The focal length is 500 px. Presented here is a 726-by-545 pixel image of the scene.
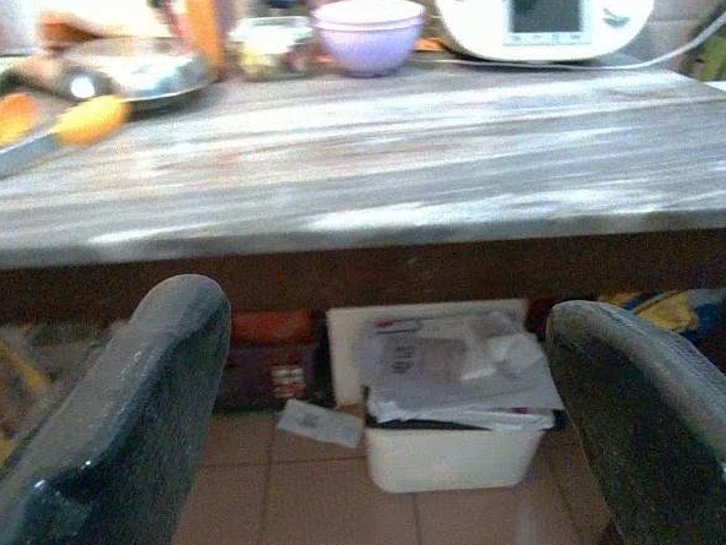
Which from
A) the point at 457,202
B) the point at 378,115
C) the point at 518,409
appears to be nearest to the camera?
the point at 457,202

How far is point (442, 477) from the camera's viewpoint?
2.869 ft

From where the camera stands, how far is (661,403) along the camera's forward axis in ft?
0.222

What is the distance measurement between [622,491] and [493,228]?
241 millimetres

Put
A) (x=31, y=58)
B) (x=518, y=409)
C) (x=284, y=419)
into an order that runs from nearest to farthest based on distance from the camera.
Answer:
(x=31, y=58), (x=518, y=409), (x=284, y=419)

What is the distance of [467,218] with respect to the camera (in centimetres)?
30.9

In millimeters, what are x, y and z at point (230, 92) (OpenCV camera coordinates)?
(-148, -201, 558)

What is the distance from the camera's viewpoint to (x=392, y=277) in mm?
334

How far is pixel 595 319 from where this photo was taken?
0.287 feet

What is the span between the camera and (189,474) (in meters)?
0.079

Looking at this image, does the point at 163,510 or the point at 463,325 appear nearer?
the point at 163,510

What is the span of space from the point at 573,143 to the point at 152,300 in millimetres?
398

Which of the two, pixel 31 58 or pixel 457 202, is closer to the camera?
pixel 457 202

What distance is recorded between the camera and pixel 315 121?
1.530 feet

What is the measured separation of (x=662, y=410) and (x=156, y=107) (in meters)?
0.548

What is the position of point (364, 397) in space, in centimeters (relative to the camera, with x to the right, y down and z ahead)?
(0.2, 20.3, 80.7)

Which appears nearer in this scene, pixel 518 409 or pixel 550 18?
pixel 550 18

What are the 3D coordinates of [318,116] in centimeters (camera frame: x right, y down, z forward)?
(-4.2, -14.9, 48.0)

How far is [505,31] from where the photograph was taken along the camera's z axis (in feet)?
2.032

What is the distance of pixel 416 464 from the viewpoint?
0.844m

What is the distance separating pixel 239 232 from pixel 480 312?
2.224 feet

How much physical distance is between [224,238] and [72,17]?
454mm

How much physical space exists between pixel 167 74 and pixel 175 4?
136 mm
